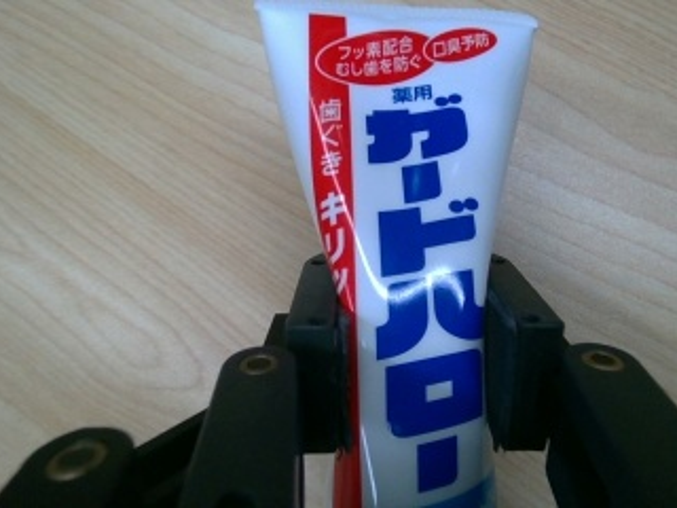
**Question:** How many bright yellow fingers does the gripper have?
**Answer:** None; the gripper's two fingers are black.

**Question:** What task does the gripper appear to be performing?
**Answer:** Grasping a tube of toothpaste.

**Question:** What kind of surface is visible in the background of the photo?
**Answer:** The background is a light-coloured surface with a wood-grain pattern.

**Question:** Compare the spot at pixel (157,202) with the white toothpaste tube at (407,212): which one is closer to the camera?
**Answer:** the white toothpaste tube at (407,212)

